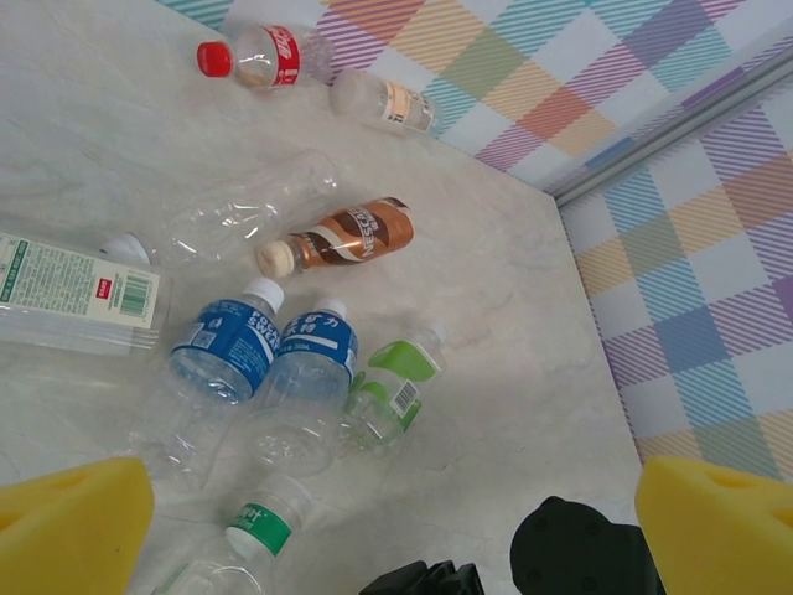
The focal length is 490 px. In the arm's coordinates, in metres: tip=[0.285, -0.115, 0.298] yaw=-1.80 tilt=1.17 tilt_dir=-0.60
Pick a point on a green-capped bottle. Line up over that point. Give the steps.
Green-capped bottle: at (254, 533)
Spot straight below the gripper: (69, 570)
Offset right in the picture ≈ 0.086 m
Offset up in the picture ≈ 0.021 m
Picture right, in the arm's axes = (cos(yaw), sin(yaw)) = (cos(-1.80), sin(-1.80)) = (-0.227, -0.974)
Picture up, in the arm's axes = (-sin(yaw), cos(yaw)) = (0.974, -0.227)
Move = offset right × picture right + offset up × picture up = 0.086 × (-0.227, -0.974) + 0.021 × (0.974, -0.227) = (0.001, -0.089) m
Target = tip + move = (0.285, -0.115) + (0.001, -0.089) = (0.286, -0.204) m
Length of the move = √(0.001² + (-0.089)²) = 0.089 m
Lined up to begin with (within 0.02 m)? 0.089 ≥ 0.02, so no
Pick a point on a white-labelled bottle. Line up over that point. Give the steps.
White-labelled bottle: at (74, 291)
Spot straight below the gripper: (69, 570)
Offset right in the picture ≈ -0.053 m
Offset up in the picture ≈ 0.128 m
Picture right, in the arm's axes = (cos(yaw), sin(yaw)) = (cos(-1.80), sin(-1.80)) = (-0.227, -0.974)
Picture up, in the arm's axes = (-sin(yaw), cos(yaw)) = (0.974, -0.227)
Move = offset right × picture right + offset up × picture up = -0.053 × (-0.227, -0.974) + 0.128 × (0.974, -0.227) = (0.137, 0.023) m
Target = tip + move = (0.285, -0.115) + (0.137, 0.023) = (0.422, -0.092) m
Length of the move = √(0.137² + 0.023²) = 0.139 m
Lined up to begin with (within 0.02 m)? 0.139 ≥ 0.02, so no
